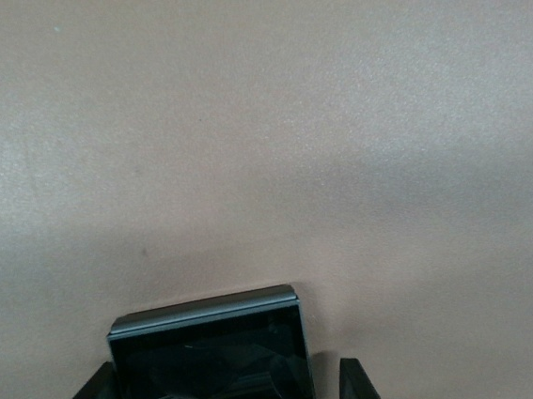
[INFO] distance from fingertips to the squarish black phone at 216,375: 3 centimetres
